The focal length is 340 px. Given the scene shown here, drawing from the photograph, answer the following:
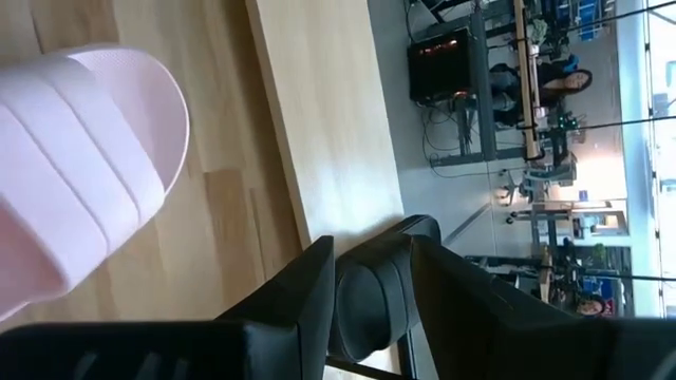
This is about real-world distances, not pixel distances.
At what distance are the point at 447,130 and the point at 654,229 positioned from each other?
233.3cm

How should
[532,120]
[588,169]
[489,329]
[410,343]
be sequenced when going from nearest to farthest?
[489,329]
[410,343]
[532,120]
[588,169]

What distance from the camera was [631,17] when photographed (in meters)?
3.170

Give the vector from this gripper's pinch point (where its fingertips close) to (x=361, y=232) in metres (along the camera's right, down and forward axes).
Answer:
(0.007, 0.028, 0.266)

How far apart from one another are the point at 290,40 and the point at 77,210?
213 mm

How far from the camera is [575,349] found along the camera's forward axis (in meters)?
0.041

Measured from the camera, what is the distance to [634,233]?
3470mm

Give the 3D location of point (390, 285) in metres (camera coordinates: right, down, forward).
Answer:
(0.042, 0.089, 0.321)

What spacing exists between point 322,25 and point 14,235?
291mm

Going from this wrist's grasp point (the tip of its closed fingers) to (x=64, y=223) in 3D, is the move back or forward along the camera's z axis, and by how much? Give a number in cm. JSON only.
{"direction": "forward", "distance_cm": 3.7}

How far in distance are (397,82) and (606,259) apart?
2936 mm

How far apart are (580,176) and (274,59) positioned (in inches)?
167.38

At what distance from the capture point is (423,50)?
112.60 inches

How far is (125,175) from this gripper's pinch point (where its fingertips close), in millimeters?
140

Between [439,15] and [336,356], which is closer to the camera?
[336,356]

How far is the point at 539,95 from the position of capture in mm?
2971

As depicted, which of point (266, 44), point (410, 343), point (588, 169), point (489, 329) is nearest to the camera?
point (489, 329)

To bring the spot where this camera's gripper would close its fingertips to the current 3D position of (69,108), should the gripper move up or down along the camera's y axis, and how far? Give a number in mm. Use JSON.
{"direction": "up", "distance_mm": 56}

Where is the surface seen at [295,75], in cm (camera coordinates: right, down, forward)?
(-4.3, -10.0, 29.7)

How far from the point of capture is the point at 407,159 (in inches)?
109.52

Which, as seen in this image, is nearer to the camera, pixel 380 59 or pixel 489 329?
pixel 489 329

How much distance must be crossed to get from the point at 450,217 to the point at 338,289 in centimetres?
347.1

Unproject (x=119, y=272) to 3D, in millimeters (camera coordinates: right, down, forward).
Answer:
(-143, 52, 216)

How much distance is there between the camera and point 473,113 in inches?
121.03

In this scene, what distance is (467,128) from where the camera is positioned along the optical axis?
3.170 meters

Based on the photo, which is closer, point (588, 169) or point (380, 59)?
point (380, 59)

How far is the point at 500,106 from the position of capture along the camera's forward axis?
297.6 centimetres
